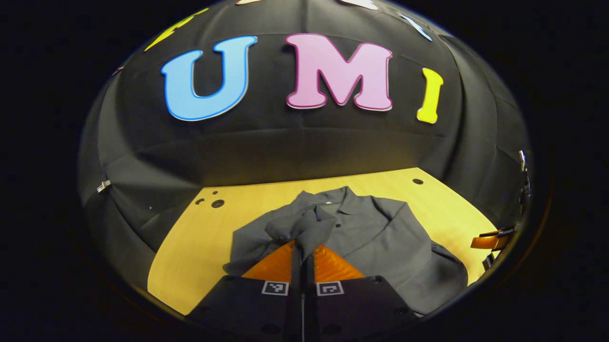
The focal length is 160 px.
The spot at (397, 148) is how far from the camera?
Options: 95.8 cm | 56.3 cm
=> 56.3 cm
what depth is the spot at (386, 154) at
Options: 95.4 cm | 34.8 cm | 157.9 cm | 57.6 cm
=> 57.6 cm
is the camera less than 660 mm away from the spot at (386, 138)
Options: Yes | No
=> Yes
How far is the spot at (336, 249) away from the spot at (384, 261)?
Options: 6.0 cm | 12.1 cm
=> 12.1 cm
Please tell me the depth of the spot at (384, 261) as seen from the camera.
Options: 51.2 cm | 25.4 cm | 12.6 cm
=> 25.4 cm
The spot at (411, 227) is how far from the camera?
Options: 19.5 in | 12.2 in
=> 12.2 in
